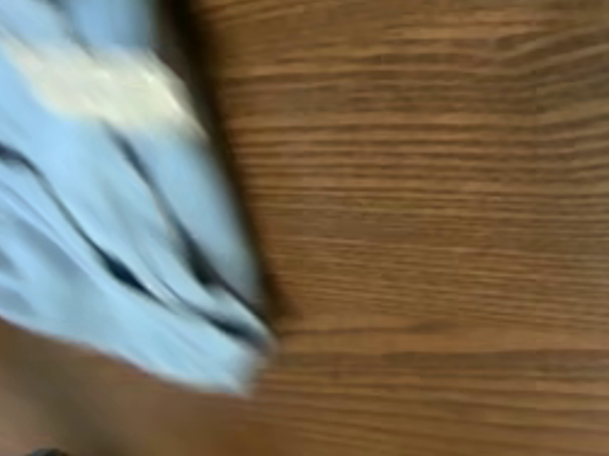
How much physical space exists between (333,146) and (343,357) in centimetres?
10.3

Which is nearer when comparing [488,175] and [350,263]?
[488,175]

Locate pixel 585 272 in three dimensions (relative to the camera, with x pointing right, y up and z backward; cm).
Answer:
(7.2, -1.2, -19.3)

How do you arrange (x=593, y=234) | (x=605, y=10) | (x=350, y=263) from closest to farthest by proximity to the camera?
(x=605, y=10)
(x=593, y=234)
(x=350, y=263)

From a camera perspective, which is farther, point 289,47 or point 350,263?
point 350,263

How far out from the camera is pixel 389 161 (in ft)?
0.695

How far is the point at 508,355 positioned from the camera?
9.24 inches

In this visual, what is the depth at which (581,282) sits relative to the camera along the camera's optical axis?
0.643 feet

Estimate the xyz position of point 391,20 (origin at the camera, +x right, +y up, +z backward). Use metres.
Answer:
(0.021, 0.048, -0.181)

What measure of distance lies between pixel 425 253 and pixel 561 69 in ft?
0.265

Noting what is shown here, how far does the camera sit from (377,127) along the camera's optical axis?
8.14 inches

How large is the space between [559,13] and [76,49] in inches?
4.87

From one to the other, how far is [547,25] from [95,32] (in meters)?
0.114

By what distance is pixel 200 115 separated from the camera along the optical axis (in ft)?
0.788

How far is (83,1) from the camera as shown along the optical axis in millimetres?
202

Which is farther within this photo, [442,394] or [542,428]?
[442,394]

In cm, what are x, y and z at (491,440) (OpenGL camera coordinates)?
(6.6, -7.5, -27.1)

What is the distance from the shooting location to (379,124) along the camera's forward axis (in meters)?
0.206

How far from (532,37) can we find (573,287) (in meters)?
0.072

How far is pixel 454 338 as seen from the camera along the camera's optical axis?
9.68 inches

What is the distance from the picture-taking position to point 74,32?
20.8cm

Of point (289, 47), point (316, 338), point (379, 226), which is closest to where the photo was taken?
point (289, 47)

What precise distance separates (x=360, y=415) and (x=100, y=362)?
19.1 cm
